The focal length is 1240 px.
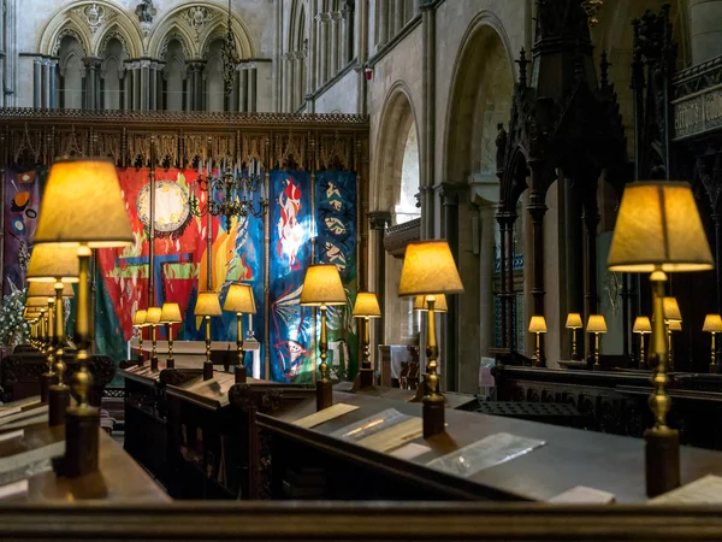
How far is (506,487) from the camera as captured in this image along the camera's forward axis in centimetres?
386

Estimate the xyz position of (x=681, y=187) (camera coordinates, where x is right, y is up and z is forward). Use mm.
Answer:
(963, 251, 3734)

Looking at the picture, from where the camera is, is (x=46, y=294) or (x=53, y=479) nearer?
(x=53, y=479)

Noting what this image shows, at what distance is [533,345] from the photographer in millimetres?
14875

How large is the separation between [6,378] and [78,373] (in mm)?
5943

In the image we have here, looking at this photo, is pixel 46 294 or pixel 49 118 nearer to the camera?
pixel 46 294

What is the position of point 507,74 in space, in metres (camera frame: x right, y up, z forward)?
(2.13, 2.86, 18.08)

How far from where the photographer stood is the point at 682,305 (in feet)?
36.4

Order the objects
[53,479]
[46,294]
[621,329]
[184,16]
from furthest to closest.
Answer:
[184,16] > [621,329] > [46,294] > [53,479]

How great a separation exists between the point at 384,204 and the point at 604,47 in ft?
26.3

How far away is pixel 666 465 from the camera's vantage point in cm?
353

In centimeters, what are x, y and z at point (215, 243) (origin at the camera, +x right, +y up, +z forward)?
(-262, 49, 2244)

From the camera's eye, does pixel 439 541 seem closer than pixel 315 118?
Yes

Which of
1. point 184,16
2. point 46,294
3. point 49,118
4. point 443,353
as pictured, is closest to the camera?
point 46,294

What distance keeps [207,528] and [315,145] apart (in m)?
20.6

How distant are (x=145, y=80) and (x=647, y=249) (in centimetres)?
3061

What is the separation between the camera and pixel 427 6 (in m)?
19.3

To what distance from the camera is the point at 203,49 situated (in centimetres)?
3378

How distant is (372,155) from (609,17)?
8.10 meters

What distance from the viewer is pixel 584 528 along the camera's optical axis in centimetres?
232

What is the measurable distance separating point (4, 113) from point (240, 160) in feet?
14.0

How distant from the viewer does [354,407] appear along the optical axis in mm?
6961

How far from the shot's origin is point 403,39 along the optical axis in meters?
21.1
